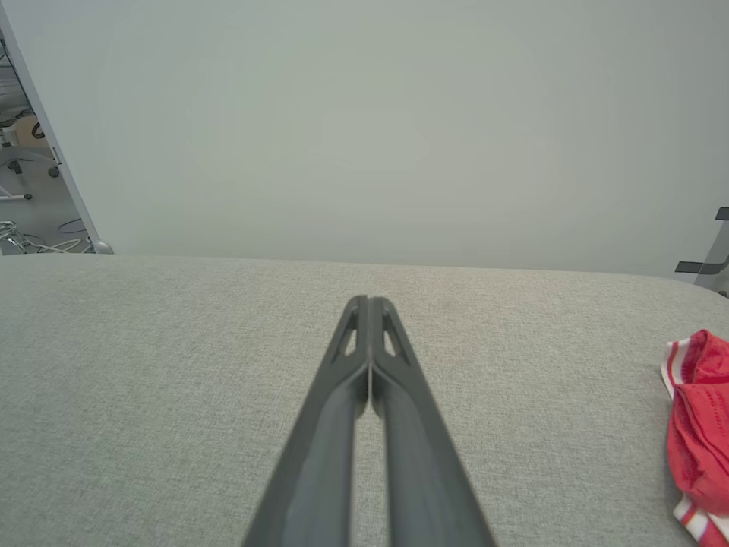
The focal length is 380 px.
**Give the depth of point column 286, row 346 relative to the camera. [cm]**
32.6

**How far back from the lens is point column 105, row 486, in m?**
0.223

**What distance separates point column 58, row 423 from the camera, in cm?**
26.2

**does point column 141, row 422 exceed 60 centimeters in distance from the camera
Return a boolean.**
False

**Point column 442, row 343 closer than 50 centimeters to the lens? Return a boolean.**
True

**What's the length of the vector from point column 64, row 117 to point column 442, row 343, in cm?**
82.6

